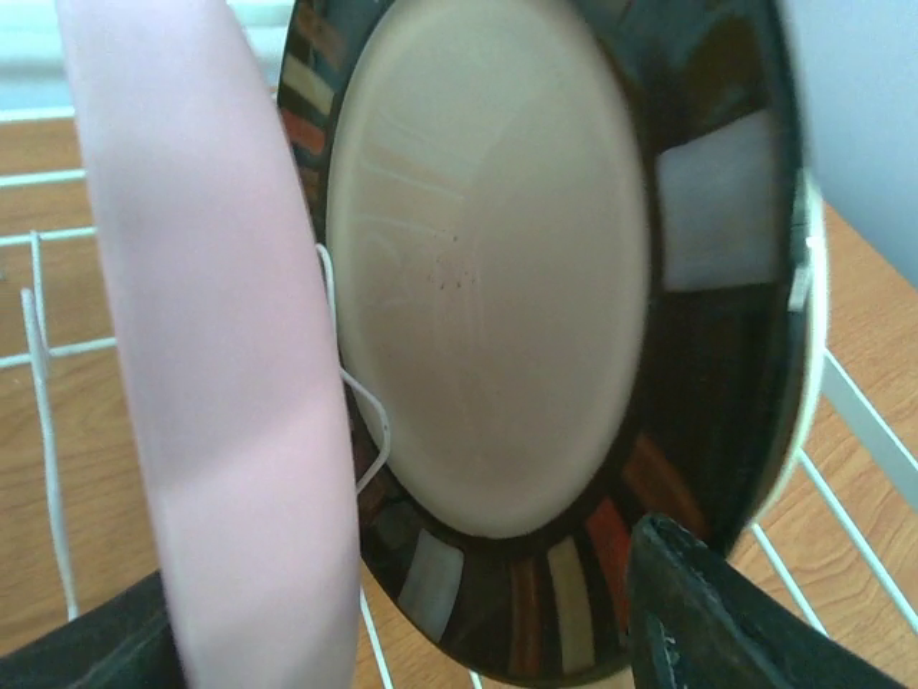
Query: I need to center on the pink plate near (217, 361). Shift left or right?
Result: left
Query: What distance separates the pink plate near (217, 361) from the camera? Round it.
Result: 7 cm
